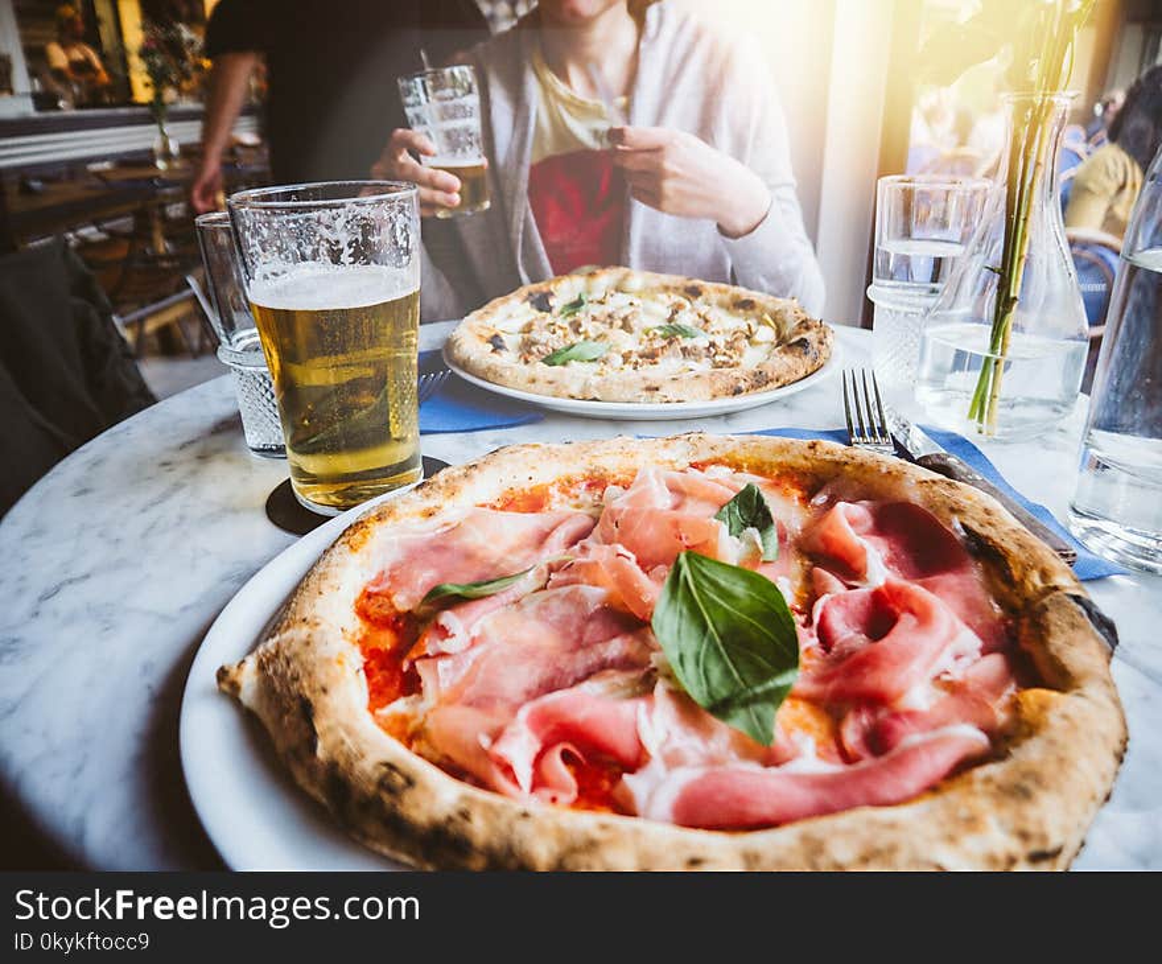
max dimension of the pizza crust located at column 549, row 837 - 31.1 cm
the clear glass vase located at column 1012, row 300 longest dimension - 20.0 cm
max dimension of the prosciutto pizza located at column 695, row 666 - 33.2 cm
